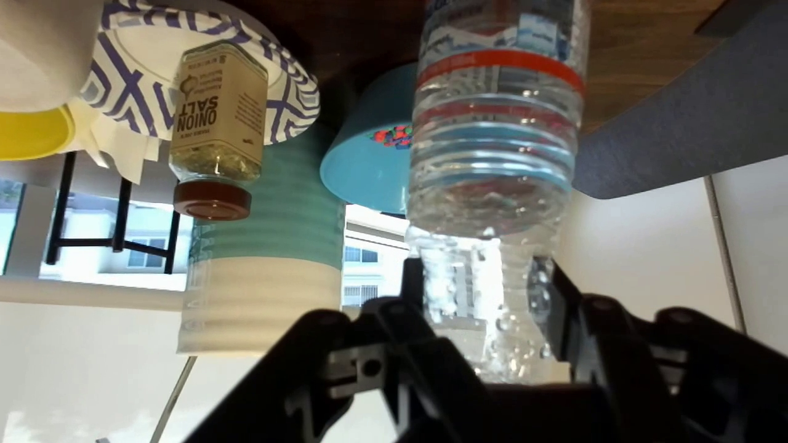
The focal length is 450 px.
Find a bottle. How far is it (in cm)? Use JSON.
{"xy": [505, 47], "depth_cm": 14.8}
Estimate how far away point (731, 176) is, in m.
1.060
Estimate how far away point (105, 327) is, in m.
0.732
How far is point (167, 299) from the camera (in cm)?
78.0
